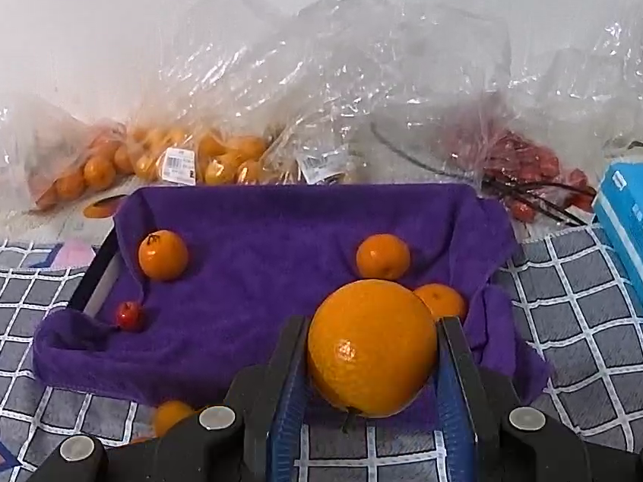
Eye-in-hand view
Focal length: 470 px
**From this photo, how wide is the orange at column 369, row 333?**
3.0 centimetres

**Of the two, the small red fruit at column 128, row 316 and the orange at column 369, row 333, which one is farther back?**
The small red fruit

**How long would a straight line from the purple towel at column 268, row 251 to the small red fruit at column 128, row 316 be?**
13.2 centimetres

